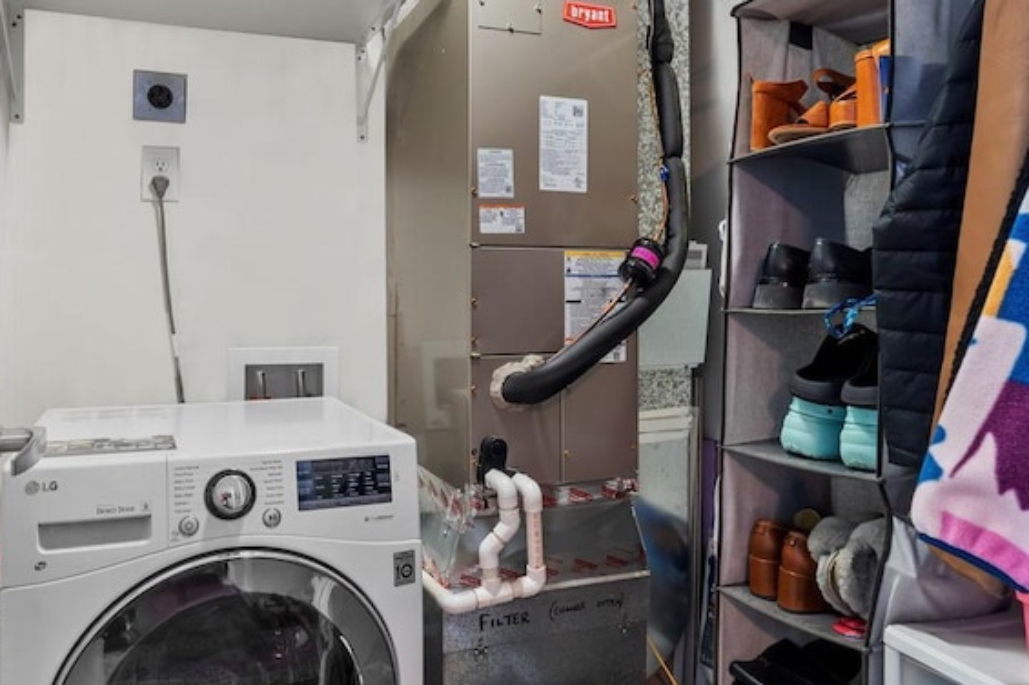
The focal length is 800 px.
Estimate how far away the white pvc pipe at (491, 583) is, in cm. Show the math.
Endpoints: (492, 469), (492, 607)
True size: about 30.7 cm
Apparent size = 607 - 469 = 138 px
Distance = focal length * true size / apparent size = 800 * 30.7 / 138 = 178.0 cm
